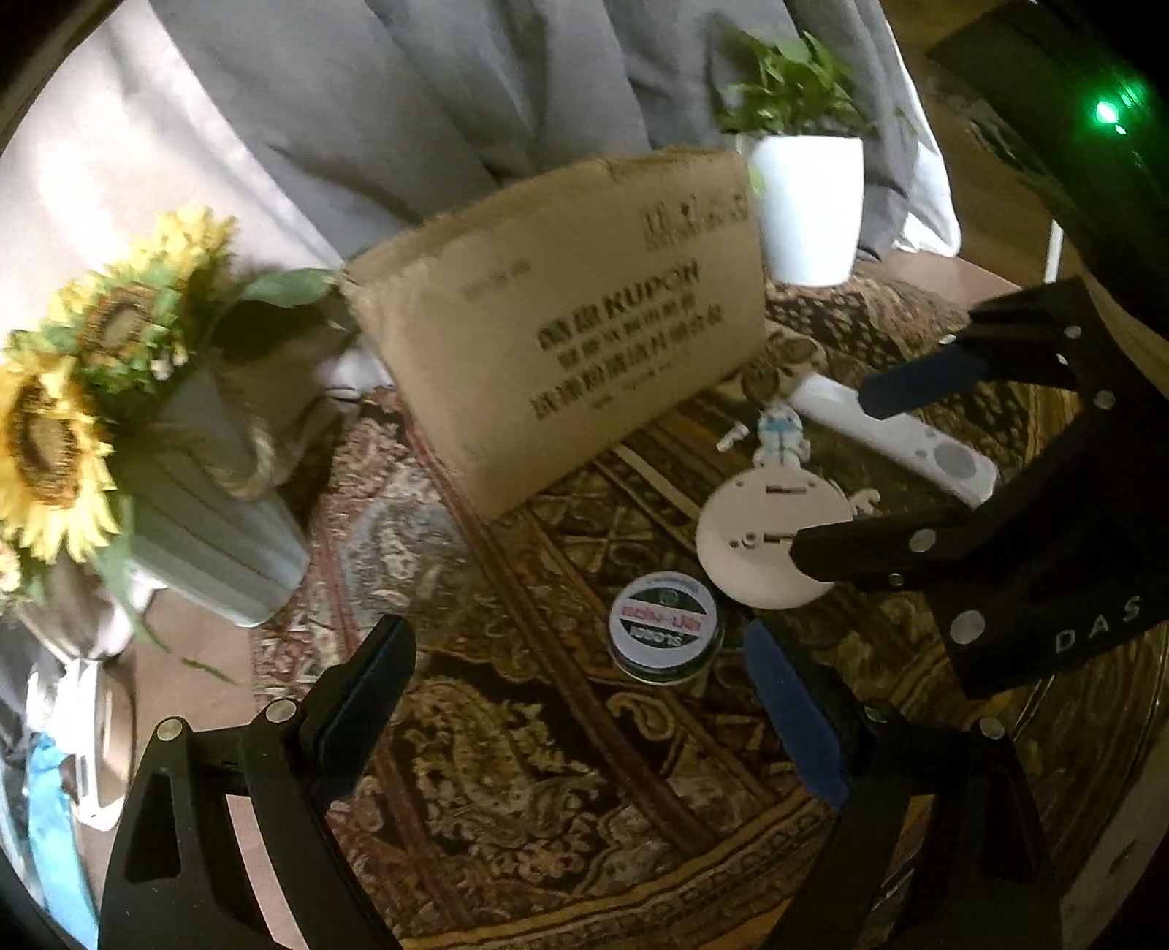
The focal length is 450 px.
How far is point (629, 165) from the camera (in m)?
0.28
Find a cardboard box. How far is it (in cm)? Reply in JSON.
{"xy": [538, 321], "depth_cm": 19.4}
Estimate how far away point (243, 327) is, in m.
0.25
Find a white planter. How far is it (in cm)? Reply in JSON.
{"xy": [809, 180], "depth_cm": 26.9}
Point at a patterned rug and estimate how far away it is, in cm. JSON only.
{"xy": [541, 799], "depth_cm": 14.9}
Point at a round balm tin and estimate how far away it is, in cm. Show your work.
Location: (663, 621)
Edge pixels: (608, 642), (718, 615)
Span in the image = √((718 − 608)² + (642 − 615)²) = 113 px
Real span ≈ 4.5 cm
Distance = focal length × real span ÷ span in the image = 450 × 4.5 ÷ 113 = 17.9 cm
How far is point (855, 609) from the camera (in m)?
0.17
